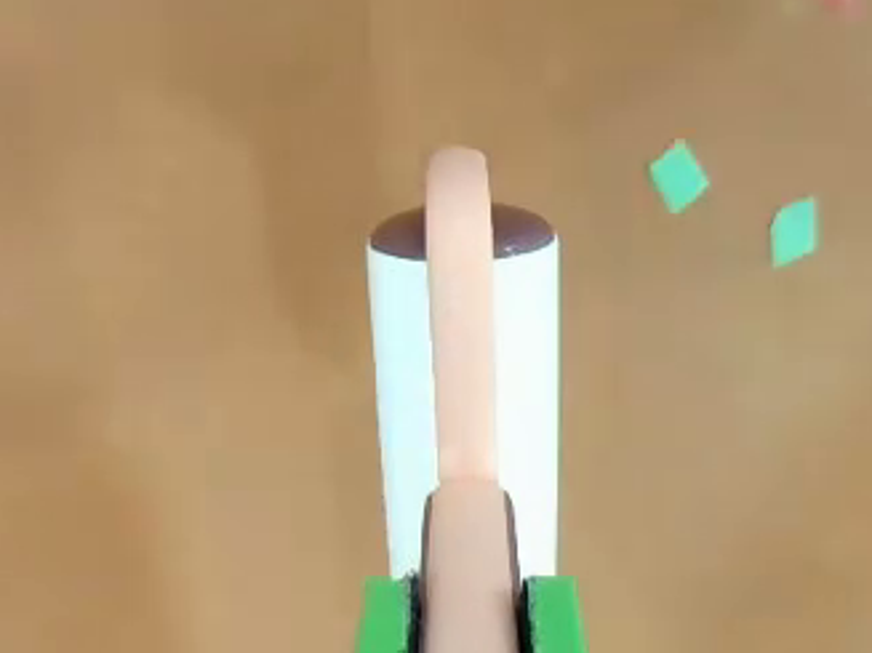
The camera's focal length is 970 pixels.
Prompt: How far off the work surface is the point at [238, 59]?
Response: The point at [238, 59] is 0.0 cm above the work surface.

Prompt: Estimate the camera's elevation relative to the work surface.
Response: The camera is 33.0 cm above the work surface.

